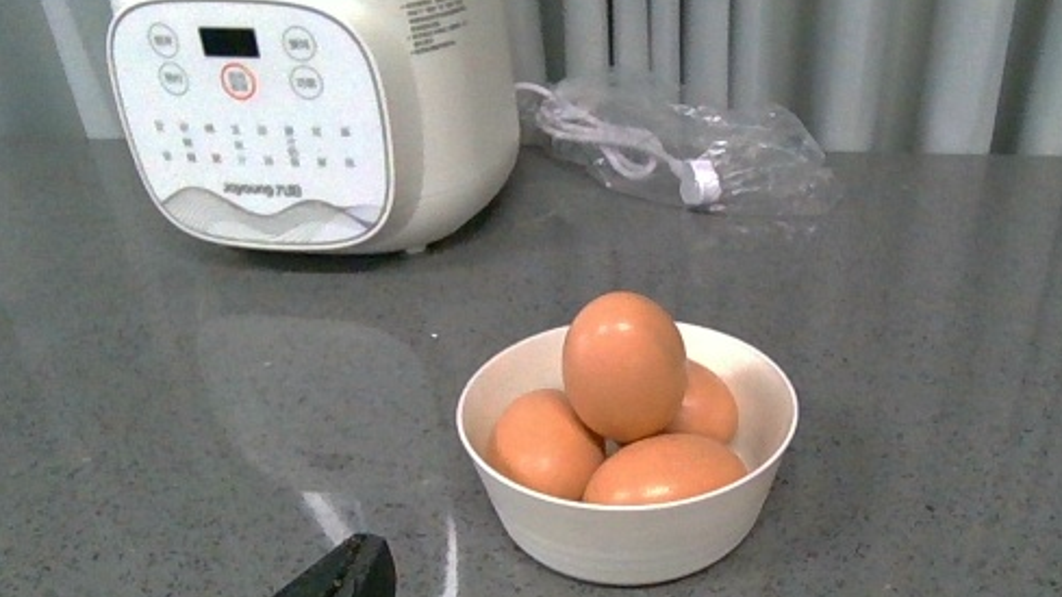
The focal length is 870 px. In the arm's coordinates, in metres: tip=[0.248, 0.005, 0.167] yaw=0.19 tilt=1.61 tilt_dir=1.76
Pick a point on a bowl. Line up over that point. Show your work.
Bowl: pixel (548, 526)
Where the gripper would land: below the picture
Error right in the picture: about -0.045 m
Error up in the picture: about 0.139 m
Picture right, in the arm's axes = (cos(yaw), sin(yaw)) = (cos(0.19), sin(0.19)) = (0.982, 0.189)
Picture up, in the arm's axes = (-sin(yaw), cos(yaw)) = (-0.189, 0.982)
Move = error right * picture right + error up * picture up = -0.045 * (0.982, 0.189) + 0.139 * (-0.189, 0.982) = (-0.070, 0.128) m
Goal = tip + move = (0.248, 0.005) + (-0.070, 0.128) = (0.178, 0.133) m
Distance to move = sqrt((-0.070)^2 + 0.128^2) = 0.146 m
Lined up before the move (within 0.02 m)? 0.146 >= 0.02, so no
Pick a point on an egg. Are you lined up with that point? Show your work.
Egg: pixel (622, 363)
Where the gripper would land: below the picture
Error right in the picture: about -0.021 m
Error up in the picture: about 0.170 m
Picture right, in the arm's axes = (cos(yaw), sin(yaw)) = (cos(0.19), sin(0.19)) = (0.982, 0.189)
Picture up, in the arm's axes = (-sin(yaw), cos(yaw)) = (-0.189, 0.982)
Move = error right * picture right + error up * picture up = -0.021 * (0.982, 0.189) + 0.170 * (-0.189, 0.982) = (-0.053, 0.163) m
Goal = tip + move = (0.248, 0.005) + (-0.053, 0.163) = (0.195, 0.168) m
Distance to move = sqrt((-0.053)^2 + 0.163^2) = 0.171 m
Lined up (within 0.02 m)? 0.171 >= 0.02, so no
